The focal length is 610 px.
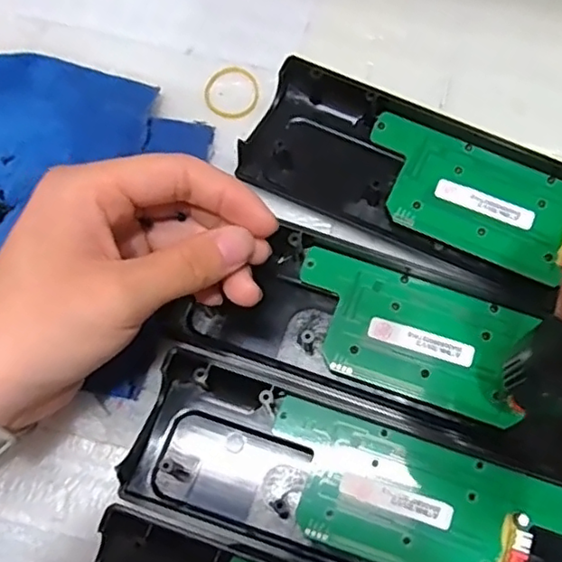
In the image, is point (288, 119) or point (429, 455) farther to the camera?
point (288, 119)

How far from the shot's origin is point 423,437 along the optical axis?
263 mm

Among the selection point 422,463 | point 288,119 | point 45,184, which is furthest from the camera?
point 288,119

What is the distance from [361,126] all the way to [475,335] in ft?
0.40

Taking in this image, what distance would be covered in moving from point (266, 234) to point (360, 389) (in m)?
0.09

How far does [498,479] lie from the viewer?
254mm

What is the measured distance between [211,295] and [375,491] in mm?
109

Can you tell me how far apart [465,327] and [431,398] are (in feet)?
0.12

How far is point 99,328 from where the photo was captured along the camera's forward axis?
211 mm

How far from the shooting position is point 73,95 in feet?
1.09

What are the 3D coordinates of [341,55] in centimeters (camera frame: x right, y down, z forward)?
(3.4, -12.2, 34.0)

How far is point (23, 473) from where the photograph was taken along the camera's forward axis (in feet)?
0.90

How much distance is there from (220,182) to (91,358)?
8.1 centimetres

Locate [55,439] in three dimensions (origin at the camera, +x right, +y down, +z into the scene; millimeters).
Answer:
(-100, 72, 278)

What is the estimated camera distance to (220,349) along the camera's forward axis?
0.29 meters

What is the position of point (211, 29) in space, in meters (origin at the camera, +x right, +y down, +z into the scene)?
(-0.037, -0.138, 0.352)

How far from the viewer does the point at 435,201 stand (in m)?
0.30

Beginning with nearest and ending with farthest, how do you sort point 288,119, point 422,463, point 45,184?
1. point 45,184
2. point 422,463
3. point 288,119

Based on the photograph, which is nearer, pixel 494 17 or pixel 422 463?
pixel 422 463

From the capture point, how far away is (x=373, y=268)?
0.29 metres

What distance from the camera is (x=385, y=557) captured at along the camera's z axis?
24.6 cm

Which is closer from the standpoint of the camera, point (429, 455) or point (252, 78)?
point (429, 455)

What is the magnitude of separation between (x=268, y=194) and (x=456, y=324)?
0.373ft
